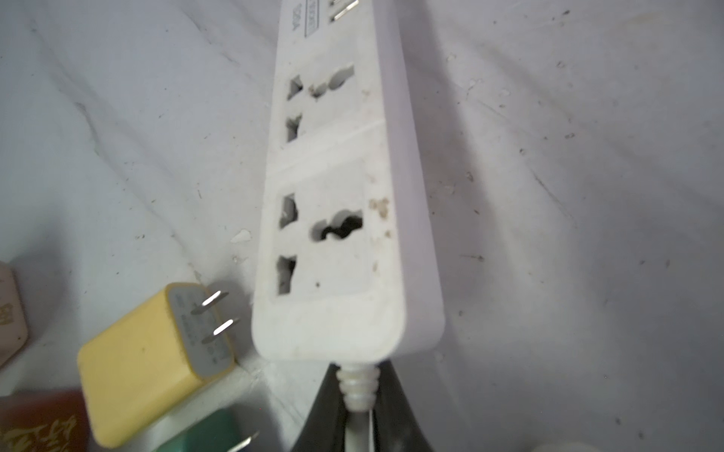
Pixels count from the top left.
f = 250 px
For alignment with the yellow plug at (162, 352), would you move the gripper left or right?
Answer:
left
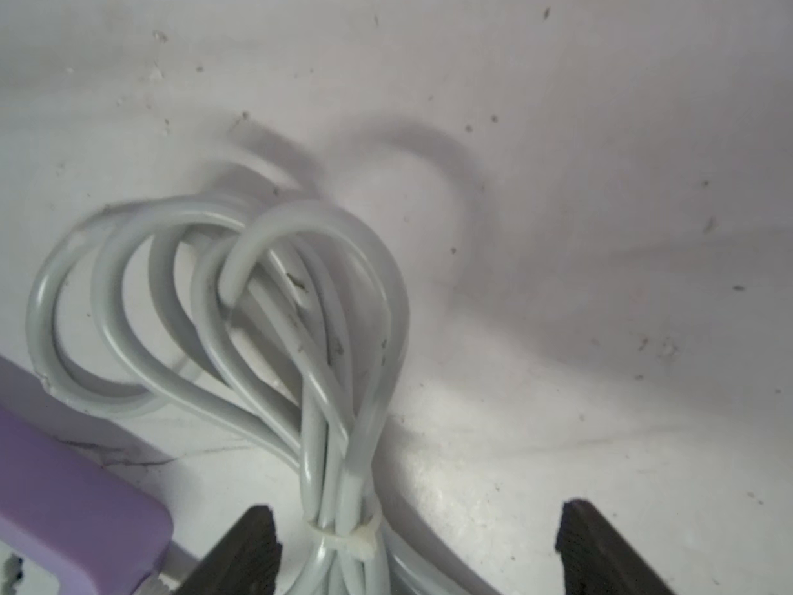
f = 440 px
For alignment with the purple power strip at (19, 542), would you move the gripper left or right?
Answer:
left
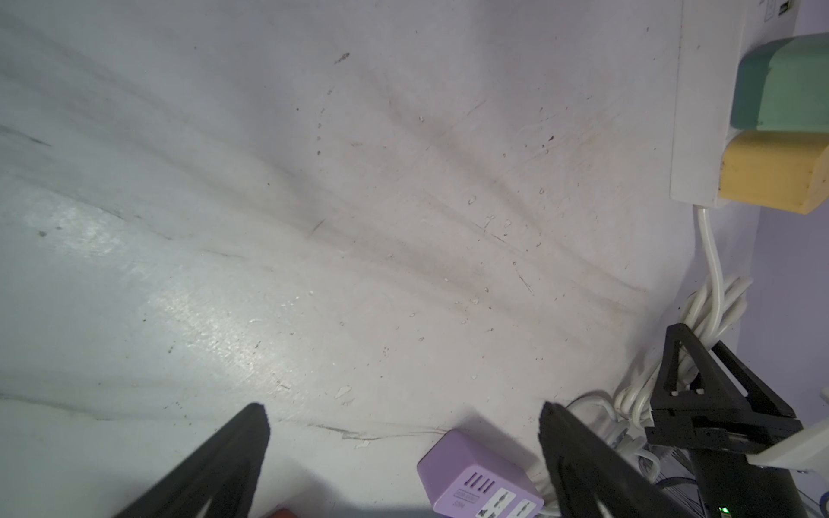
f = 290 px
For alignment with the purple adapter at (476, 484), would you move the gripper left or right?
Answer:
right
